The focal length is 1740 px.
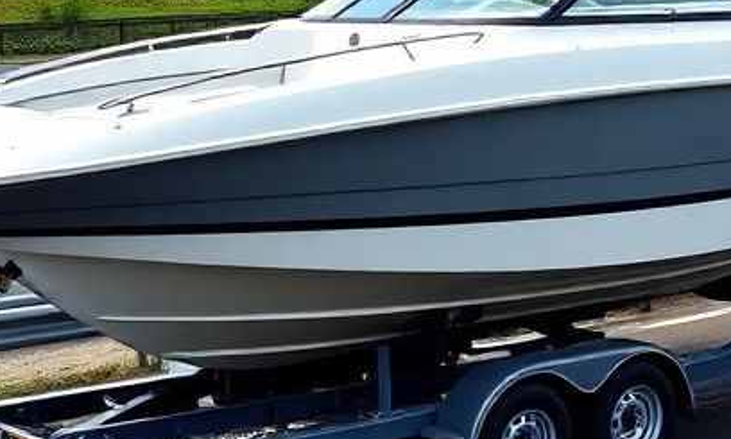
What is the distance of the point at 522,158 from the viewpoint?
28.7 feet

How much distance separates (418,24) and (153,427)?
8.65 feet

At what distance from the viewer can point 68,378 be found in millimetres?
11414

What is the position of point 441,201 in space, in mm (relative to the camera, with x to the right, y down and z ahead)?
(374, -88, 8558)

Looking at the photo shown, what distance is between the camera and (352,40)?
9390 millimetres

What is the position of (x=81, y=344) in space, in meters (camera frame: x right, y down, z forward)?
(-2.03, 0.89, 12.56)

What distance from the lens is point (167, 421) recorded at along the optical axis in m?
8.68

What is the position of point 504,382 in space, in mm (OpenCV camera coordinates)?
(695, 815, 8732)

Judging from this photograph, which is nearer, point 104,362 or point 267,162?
point 267,162

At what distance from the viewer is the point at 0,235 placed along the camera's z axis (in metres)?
8.07

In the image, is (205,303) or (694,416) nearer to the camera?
(205,303)

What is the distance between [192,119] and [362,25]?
2000 millimetres

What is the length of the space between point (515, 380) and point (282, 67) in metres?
1.98

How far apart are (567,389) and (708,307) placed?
16.1 ft

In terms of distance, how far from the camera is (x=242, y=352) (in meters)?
8.73

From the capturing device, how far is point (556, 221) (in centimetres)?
893

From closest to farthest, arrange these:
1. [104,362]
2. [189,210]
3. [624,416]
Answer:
1. [189,210]
2. [624,416]
3. [104,362]

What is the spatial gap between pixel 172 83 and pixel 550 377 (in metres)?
2.50

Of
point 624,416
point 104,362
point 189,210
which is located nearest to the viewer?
point 189,210

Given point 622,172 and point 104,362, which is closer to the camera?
point 622,172

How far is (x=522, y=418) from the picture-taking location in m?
8.96

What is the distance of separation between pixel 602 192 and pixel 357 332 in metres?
1.47

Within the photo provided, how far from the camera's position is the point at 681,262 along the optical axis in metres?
9.62
